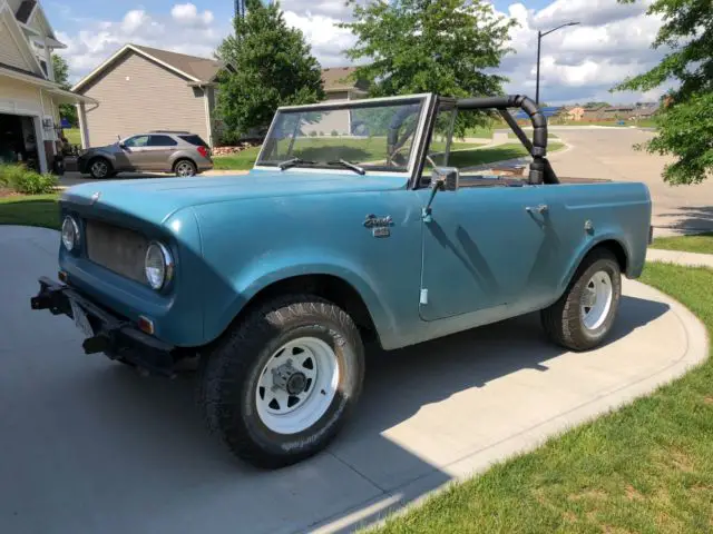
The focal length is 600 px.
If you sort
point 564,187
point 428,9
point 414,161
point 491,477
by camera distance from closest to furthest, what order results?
1. point 491,477
2. point 414,161
3. point 564,187
4. point 428,9

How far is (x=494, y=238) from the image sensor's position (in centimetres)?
374

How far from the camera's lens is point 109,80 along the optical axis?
3372 centimetres

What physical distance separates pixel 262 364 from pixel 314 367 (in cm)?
42

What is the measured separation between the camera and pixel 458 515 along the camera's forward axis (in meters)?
2.67

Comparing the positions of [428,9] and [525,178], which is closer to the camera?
[525,178]

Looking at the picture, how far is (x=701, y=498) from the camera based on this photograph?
9.30 ft

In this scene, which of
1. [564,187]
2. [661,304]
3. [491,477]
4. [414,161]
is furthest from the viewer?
[661,304]

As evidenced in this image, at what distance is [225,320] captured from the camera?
267 centimetres

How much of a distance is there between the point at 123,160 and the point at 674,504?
20.1 metres

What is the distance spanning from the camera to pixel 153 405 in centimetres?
368

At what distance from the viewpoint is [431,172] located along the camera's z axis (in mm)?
3570

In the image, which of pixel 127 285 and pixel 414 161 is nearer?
pixel 127 285

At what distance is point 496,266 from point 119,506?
8.09 feet

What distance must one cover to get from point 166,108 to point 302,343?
3290cm

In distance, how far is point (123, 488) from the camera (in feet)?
9.34

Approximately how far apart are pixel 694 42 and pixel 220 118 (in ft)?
86.2

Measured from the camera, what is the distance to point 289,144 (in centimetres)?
443

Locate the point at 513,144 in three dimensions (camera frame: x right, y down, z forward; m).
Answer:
(9.23, -7.26, 35.66)

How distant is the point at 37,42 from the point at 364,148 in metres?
31.6

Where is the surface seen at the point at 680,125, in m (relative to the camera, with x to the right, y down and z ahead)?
(4.29, -1.88, 8.02)

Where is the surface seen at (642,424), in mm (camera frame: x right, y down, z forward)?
(1644, 907, 3480)

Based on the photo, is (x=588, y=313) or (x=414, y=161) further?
(x=588, y=313)
